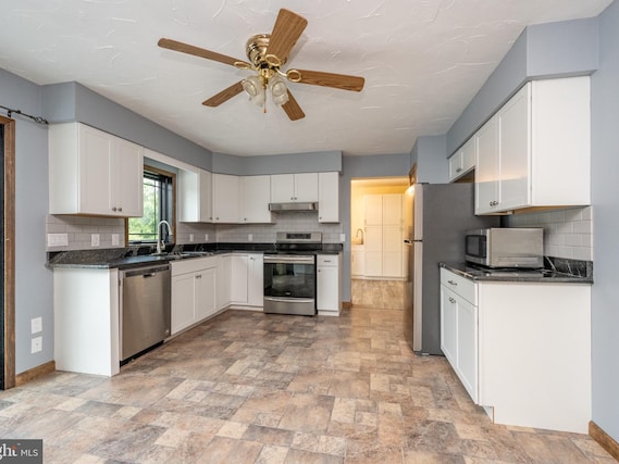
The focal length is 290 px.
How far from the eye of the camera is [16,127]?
7.56 ft

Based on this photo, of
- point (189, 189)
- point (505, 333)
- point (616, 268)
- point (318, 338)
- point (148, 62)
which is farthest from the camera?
point (189, 189)

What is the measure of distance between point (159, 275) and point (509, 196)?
3.12m

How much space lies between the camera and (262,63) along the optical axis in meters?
1.73

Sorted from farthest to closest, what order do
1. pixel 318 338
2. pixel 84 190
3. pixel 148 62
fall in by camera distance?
pixel 318 338 → pixel 84 190 → pixel 148 62

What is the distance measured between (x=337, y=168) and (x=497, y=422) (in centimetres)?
336

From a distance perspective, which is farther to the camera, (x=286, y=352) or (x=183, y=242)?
(x=183, y=242)

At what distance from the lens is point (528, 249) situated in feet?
6.70

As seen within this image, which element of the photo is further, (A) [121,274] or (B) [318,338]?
(B) [318,338]

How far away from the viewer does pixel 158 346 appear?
119 inches

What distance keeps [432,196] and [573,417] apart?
1832mm

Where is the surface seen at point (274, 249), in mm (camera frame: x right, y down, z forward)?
(-557, 282, 4732)

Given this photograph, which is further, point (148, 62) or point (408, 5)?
point (148, 62)

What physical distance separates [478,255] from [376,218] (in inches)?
198

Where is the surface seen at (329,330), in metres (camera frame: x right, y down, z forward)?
(0.24, 1.20, 3.51)

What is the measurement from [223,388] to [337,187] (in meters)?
2.99

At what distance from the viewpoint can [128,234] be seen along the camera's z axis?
3.43m

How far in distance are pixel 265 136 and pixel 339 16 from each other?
2.20m

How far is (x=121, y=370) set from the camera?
2525mm

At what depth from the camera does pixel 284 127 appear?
337cm

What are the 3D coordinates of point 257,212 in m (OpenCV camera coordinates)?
(-0.83, -0.31, 4.66)

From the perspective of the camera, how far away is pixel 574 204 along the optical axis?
5.55 ft

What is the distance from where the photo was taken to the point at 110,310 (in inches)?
95.5
